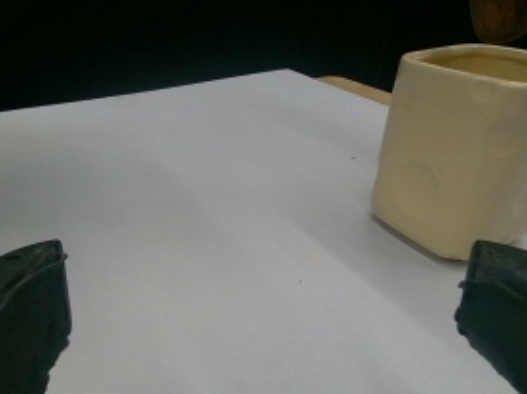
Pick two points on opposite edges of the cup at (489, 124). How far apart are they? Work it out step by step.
Real size ≈ 13.5 cm
Endpoints: (461, 259), (506, 48)
Size in the image = sqrt((506 - 461)^2 + (259 - 48)^2) = 216 px
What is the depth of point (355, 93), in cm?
58.7
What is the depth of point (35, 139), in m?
0.42
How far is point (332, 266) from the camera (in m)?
0.25
